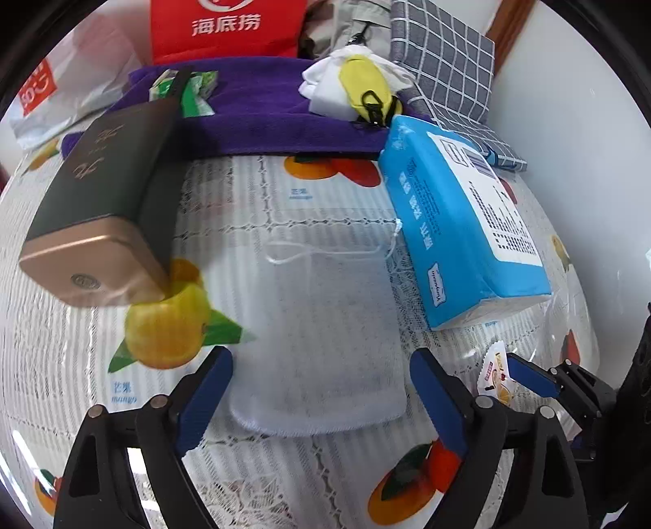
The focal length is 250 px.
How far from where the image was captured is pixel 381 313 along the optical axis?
14.5cm

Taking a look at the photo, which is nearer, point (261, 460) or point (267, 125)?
point (261, 460)

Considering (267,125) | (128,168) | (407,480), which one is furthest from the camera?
(267,125)

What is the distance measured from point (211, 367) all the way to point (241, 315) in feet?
0.132

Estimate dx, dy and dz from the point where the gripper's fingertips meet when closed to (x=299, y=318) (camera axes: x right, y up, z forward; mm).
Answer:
(-12, 16, 2)

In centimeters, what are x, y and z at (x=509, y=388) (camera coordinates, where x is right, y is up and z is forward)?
(14.4, -8.2, 13.9)

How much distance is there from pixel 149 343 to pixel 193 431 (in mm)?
67

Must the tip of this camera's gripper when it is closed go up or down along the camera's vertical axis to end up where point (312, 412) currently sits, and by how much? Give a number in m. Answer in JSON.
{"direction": "down", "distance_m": 0.029}

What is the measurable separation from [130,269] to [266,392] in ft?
0.282

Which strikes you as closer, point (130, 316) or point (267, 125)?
point (130, 316)

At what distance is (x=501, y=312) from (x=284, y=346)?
0.135m

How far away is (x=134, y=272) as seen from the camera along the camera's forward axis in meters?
0.088

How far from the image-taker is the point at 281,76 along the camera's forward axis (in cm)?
24.7

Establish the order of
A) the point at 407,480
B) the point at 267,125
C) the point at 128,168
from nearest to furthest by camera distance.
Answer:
1. the point at 128,168
2. the point at 407,480
3. the point at 267,125

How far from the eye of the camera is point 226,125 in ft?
0.483

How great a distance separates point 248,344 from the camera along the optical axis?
4.76 inches

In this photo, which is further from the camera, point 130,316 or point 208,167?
point 208,167

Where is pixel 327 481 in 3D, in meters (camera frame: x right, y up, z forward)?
(0.003, -0.101, 0.097)

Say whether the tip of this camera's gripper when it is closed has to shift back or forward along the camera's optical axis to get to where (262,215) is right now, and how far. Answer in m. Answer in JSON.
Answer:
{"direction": "forward", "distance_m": 0.027}

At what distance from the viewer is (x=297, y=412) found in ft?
0.364

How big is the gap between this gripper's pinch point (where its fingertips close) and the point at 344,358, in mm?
13

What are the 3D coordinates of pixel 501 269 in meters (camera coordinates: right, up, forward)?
(0.091, 0.007, 0.104)

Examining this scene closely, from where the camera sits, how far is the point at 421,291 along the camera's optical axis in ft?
0.504

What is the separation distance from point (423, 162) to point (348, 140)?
72 mm

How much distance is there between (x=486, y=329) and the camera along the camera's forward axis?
0.157 metres

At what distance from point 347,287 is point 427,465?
121 millimetres

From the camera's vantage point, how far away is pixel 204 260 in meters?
0.135
